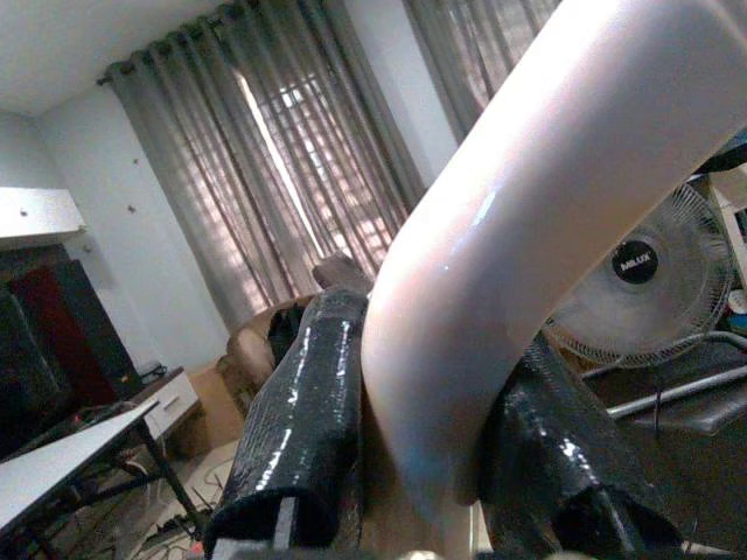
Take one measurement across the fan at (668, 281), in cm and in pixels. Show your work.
Real size ≈ 38.9 cm
Edge pixels: (594, 359), (721, 227)
Apparent size = √((721 − 594)² + (359 − 227)²) = 183 px
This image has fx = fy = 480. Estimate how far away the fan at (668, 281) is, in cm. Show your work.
Distance from the camera = focal length × real size / apparent size = 480 × 38.9 / 183 = 102.0 cm
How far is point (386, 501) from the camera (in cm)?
6.6
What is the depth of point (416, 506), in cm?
6.7
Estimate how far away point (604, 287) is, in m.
1.006
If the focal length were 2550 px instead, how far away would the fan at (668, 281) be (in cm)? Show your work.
Distance from the camera = focal length × real size / apparent size = 2550 × 38.9 / 183 = 542.0 cm
